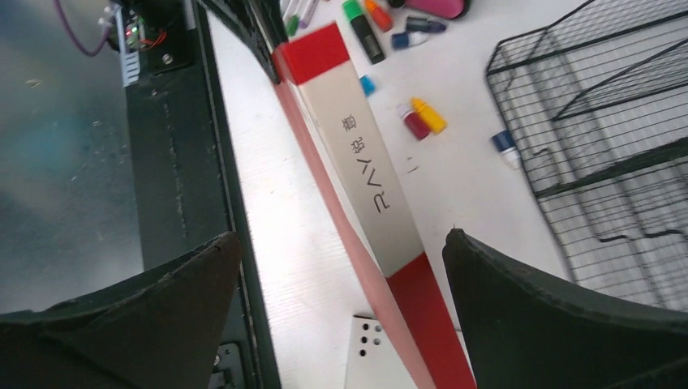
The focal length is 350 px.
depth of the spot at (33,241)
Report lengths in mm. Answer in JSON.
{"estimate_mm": 509}

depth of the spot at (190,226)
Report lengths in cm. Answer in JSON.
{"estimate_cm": 48.3}

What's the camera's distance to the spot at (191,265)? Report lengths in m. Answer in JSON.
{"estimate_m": 0.102}

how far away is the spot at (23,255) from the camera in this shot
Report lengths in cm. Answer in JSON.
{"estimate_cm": 50.6}

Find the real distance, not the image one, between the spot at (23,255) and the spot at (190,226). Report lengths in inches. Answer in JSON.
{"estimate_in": 10.2}

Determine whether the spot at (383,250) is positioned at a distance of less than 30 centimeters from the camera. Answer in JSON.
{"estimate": true}

